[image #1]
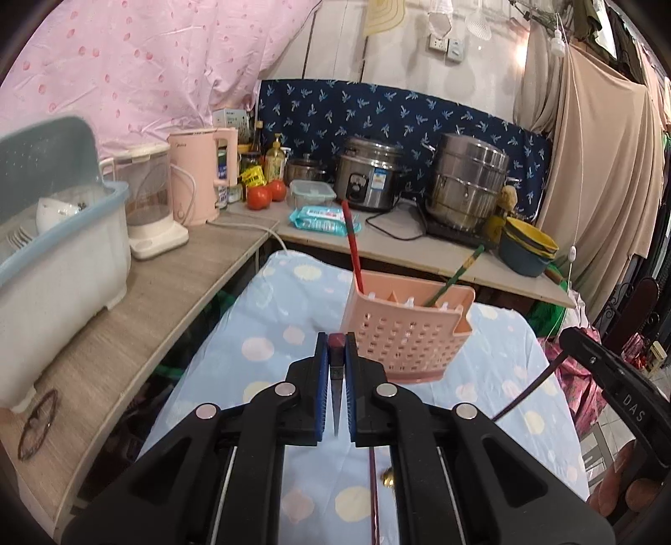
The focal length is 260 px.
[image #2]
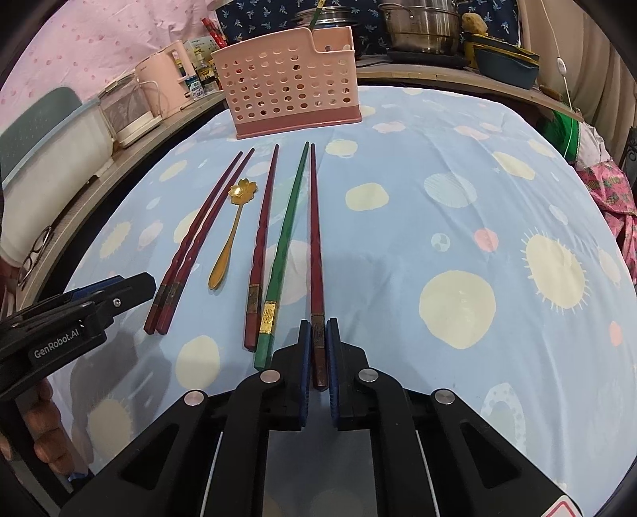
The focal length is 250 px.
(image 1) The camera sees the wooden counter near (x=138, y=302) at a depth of 33.2 cm.
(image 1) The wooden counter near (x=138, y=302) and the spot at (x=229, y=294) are 19.6 cm apart.
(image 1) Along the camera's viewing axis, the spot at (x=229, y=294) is 49.5 cm out.
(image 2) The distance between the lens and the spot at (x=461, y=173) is 18.5 cm.
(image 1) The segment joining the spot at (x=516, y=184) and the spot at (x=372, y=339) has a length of 113.8 cm.
